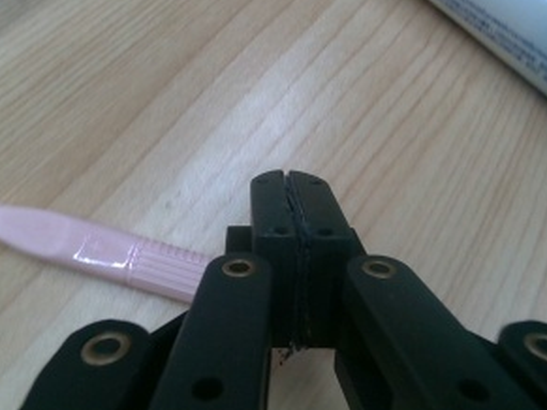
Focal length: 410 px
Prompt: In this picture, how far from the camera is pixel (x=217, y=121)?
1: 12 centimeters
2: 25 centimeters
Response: 1

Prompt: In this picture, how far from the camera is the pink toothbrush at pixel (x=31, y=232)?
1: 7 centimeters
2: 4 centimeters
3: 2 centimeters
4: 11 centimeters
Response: 4

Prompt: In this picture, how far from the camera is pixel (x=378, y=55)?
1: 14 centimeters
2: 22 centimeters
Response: 1

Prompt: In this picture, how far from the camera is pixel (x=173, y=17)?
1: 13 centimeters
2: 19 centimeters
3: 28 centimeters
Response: 1

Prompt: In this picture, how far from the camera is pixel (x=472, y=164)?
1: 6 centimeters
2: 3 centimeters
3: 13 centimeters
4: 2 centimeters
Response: 3

